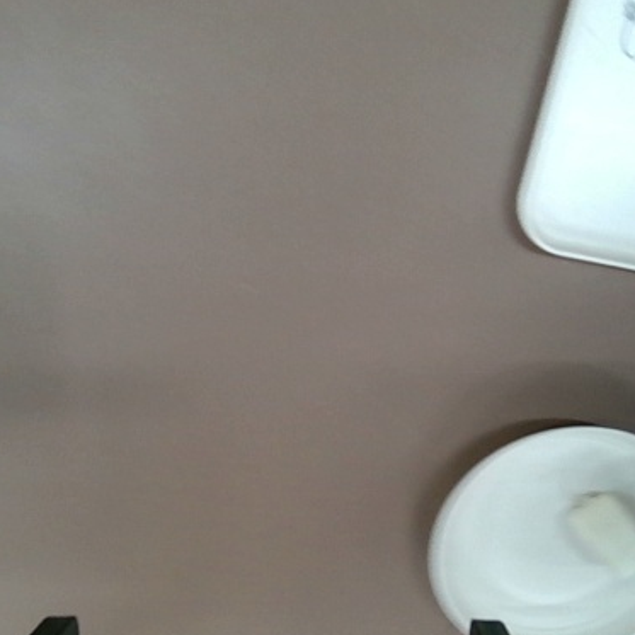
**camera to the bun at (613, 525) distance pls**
50.0 centimetres.

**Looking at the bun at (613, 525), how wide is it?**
4.4 centimetres.

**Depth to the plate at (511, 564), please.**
51.6 centimetres.

